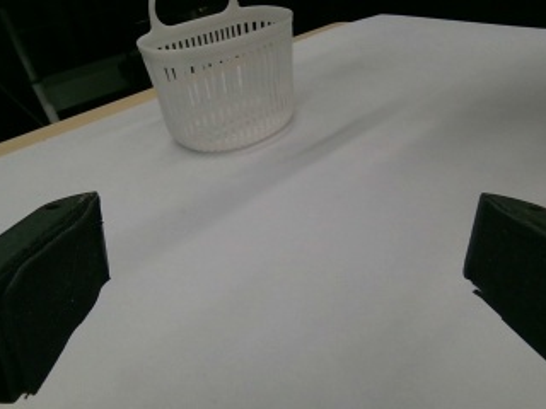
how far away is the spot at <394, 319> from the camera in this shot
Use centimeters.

Maybe 18.7 cm.

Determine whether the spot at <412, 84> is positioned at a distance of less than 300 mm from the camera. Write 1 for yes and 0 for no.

0

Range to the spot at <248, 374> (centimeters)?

I'd say 17.1 cm.

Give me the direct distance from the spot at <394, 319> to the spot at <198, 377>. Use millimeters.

It's about 100 mm.

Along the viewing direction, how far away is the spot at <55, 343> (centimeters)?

7.0 cm, roughly.

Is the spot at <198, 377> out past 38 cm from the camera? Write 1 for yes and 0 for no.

0

